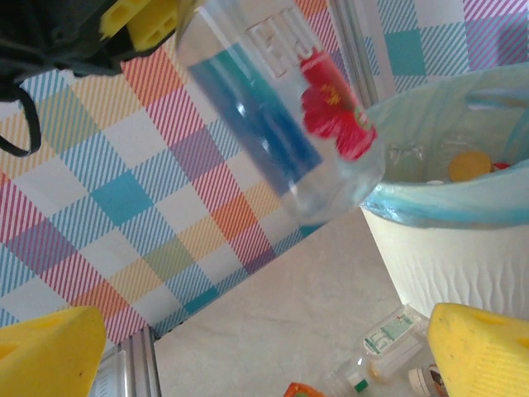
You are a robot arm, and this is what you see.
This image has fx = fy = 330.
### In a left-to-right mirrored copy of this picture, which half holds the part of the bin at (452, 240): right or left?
left

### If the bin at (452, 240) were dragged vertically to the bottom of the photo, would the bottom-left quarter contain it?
no

